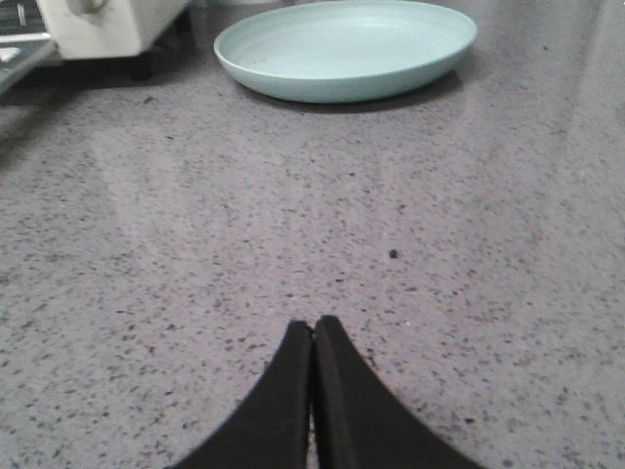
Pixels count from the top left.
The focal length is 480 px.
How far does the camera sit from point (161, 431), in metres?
0.147 m
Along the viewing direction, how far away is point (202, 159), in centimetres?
28.4 cm
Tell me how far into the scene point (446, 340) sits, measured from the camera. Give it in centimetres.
16.7 cm
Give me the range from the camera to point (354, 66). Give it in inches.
15.1 in
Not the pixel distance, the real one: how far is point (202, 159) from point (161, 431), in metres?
0.171 m
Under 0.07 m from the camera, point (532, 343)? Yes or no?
No
